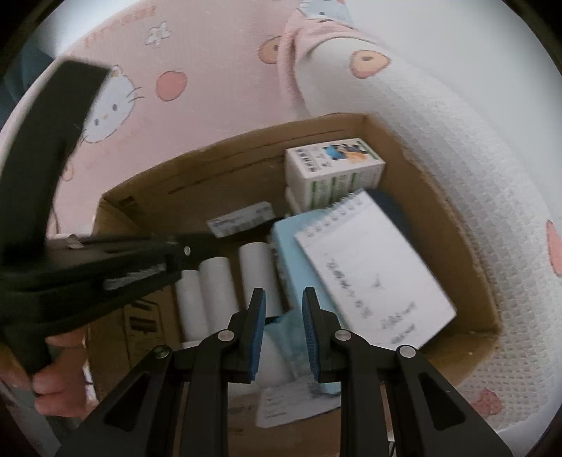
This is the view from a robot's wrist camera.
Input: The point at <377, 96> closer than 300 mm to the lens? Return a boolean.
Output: True
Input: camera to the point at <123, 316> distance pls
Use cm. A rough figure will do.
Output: 15 cm
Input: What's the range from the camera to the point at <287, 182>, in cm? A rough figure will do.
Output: 22 cm
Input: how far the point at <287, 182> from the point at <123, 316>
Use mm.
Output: 211 mm
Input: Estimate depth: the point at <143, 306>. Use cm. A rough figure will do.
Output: 18 cm
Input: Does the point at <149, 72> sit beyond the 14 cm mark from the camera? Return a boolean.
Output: True
